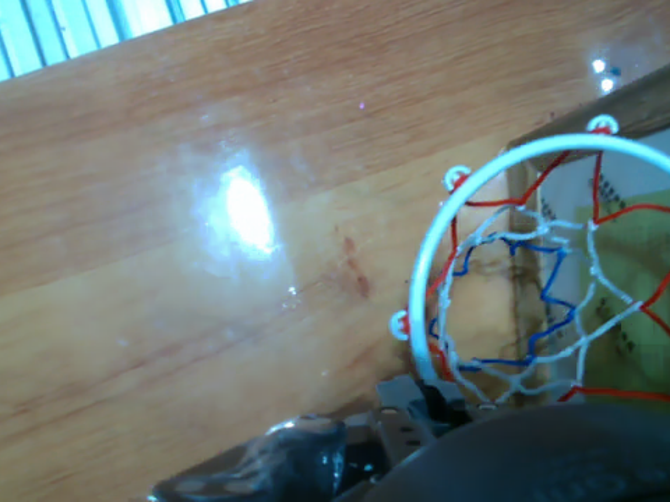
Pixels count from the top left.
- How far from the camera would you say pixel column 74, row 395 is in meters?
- 0.485 metres
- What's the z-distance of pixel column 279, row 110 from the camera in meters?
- 0.506 metres
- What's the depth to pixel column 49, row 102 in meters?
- 0.494 metres
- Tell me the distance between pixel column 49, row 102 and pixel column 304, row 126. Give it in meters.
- 0.203 metres
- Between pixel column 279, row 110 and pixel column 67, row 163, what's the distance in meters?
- 0.173 metres
